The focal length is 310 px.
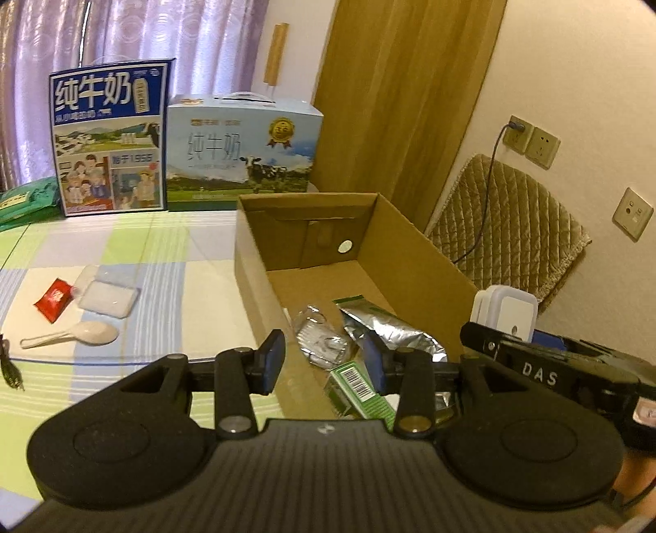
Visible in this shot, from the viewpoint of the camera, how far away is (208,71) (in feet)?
3.58

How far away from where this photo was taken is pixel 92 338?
0.28m

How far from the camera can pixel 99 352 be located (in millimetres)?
276

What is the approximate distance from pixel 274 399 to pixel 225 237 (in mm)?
294

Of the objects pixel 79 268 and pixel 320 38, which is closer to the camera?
pixel 79 268

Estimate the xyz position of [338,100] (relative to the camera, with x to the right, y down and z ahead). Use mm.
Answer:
(28, -367, 628)

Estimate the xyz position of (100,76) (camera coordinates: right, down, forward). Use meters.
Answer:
(-0.351, -0.290, 0.311)

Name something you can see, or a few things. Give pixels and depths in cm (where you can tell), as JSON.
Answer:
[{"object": "silver foil pouch", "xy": [394, 332], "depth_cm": 32.0}, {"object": "red sachet", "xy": [53, 299]}, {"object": "crumpled foil wrapper", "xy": [322, 334], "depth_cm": 35.2}, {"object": "white spoon", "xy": [82, 334], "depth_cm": 27.1}, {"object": "barcode", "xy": [357, 392], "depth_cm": 25.8}, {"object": "clear plastic packet", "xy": [109, 297]}]

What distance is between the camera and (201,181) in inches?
19.77

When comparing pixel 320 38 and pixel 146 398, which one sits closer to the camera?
pixel 146 398

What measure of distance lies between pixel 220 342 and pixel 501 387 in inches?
12.80

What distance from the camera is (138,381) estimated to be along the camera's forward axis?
2.86 inches

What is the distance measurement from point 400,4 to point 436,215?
0.67 m

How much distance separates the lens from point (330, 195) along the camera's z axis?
1.343 feet

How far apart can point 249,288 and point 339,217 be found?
0.564 feet

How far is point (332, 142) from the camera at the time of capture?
693mm

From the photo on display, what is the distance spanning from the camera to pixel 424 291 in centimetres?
38.5

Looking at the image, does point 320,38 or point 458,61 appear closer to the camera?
point 320,38
